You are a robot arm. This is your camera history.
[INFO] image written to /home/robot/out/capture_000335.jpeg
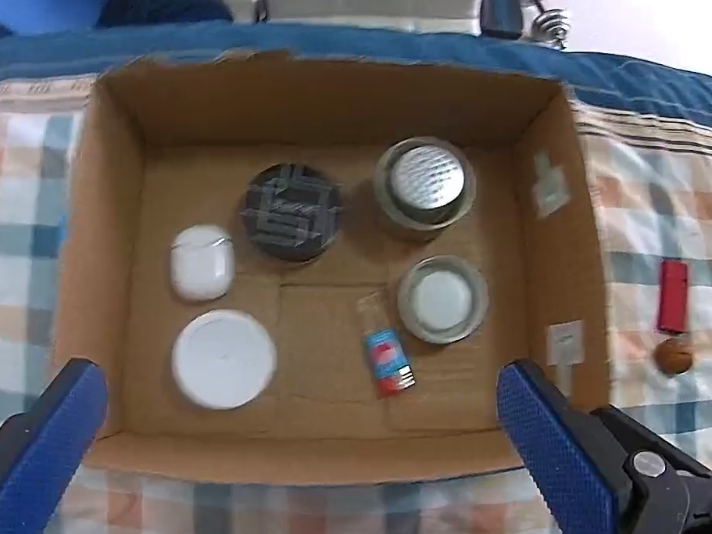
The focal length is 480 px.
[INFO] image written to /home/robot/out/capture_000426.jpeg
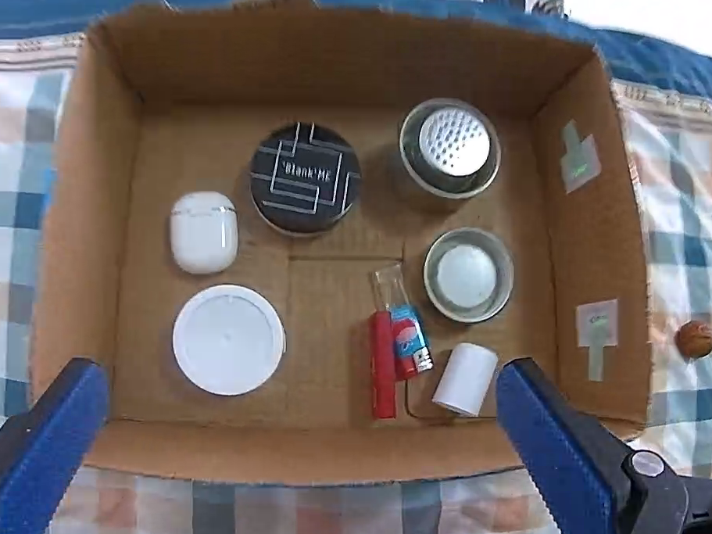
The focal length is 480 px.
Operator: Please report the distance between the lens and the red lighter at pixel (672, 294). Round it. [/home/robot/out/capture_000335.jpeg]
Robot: 0.35 metres
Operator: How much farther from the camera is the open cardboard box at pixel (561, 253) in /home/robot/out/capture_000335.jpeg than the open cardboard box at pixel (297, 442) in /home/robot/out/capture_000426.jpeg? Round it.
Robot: 0.05 metres
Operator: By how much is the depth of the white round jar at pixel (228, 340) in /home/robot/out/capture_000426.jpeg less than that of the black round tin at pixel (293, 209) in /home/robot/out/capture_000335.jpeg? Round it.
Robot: 0.07 metres
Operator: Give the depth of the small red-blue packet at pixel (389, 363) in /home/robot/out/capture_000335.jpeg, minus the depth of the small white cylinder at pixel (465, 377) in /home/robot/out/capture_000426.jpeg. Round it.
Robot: 0.05 metres
